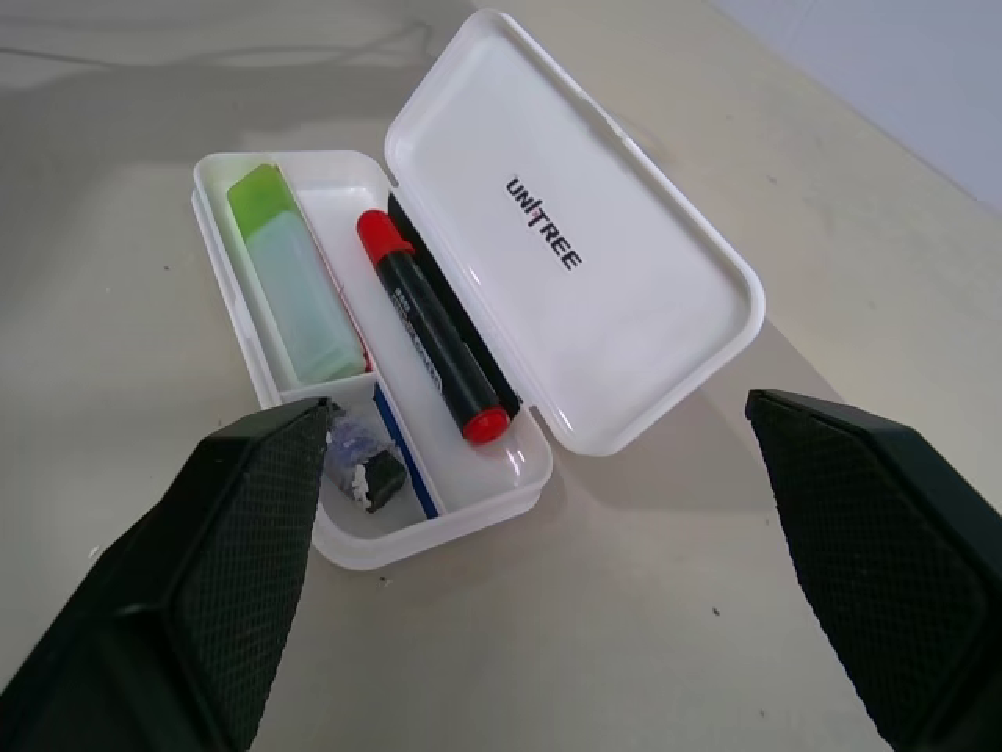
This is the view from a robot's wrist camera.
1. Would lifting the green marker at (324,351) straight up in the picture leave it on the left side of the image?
Yes
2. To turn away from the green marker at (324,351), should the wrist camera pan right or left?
Right
